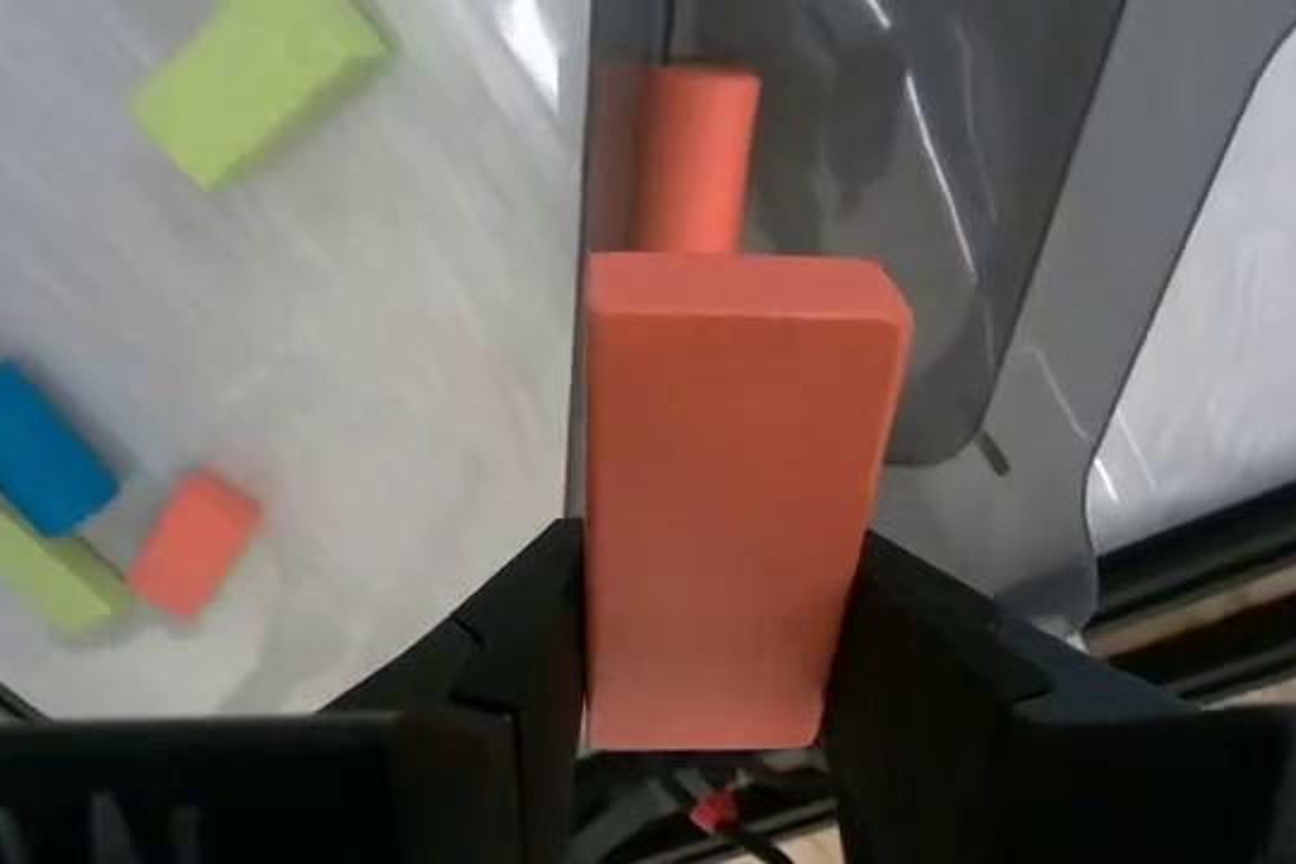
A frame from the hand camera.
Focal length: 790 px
To set a cup at the far left of the pair in the image, next to which object should it go, the green brick at (54, 572) or the yellow-green brick at (282, 56)?
the green brick
If a scanner read the photo column by column starting from the right, which would it reach first: the green brick at (54, 572) or the yellow-green brick at (282, 56)?
the yellow-green brick
Considering only the yellow-green brick at (282, 56) and the red-orange block at (207, 524), is the yellow-green brick at (282, 56) in the foreground or the background?
the foreground
Suppose the picture is shown in a mirror. Does the red-orange block at (207, 524) then appear on the left?
no
